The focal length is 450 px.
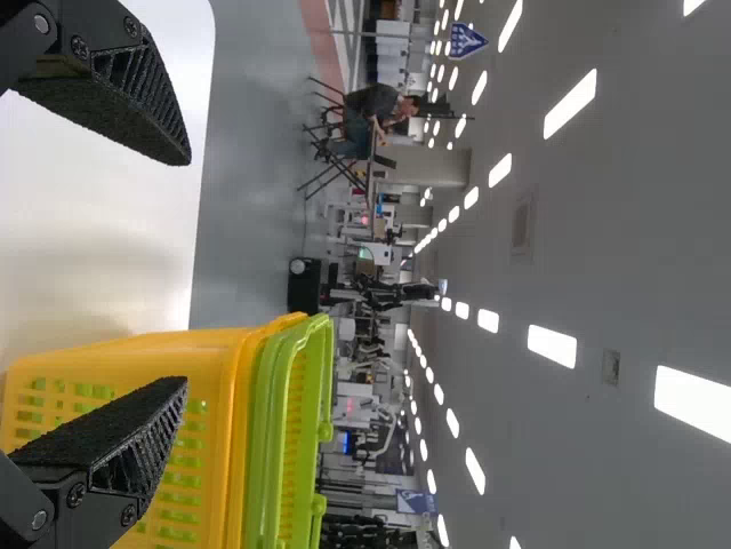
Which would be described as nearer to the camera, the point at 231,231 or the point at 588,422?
the point at 231,231

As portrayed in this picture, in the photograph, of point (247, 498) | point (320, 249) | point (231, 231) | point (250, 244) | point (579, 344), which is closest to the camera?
point (247, 498)

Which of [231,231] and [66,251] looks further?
[231,231]

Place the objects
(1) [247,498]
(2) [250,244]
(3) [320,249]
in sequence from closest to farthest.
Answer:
(1) [247,498] → (2) [250,244] → (3) [320,249]

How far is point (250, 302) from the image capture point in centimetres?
329.6

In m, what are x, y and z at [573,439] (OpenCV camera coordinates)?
(1.810, 1.466, 3.850)

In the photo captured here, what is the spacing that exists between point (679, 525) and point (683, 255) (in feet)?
5.01

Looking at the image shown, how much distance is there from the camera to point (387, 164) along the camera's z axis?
15.778ft

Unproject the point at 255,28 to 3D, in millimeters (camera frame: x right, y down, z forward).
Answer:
(-754, -1671, 3074)

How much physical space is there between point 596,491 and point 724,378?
1.63 metres

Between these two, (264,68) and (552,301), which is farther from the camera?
(552,301)

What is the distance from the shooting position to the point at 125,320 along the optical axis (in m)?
0.49

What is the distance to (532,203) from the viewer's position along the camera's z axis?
5.37 metres

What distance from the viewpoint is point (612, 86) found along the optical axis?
3650 mm

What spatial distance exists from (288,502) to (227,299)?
244.8 cm

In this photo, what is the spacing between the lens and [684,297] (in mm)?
2596

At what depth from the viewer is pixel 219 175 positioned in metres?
2.59

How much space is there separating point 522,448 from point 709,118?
385.0cm

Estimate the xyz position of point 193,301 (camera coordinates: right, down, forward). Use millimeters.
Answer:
(-887, 162, 2324)

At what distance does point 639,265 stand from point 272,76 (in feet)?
9.96

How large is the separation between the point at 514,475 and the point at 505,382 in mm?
1143

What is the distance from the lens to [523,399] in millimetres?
5175

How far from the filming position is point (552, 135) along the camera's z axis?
4.92 meters
